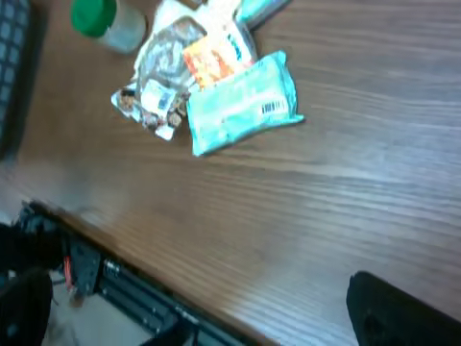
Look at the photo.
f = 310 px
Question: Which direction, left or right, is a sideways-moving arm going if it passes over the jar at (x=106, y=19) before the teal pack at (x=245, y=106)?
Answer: right

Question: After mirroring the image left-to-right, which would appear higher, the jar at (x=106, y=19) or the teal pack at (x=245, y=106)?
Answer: the jar

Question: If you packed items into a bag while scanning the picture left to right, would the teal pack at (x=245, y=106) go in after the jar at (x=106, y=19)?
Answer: yes

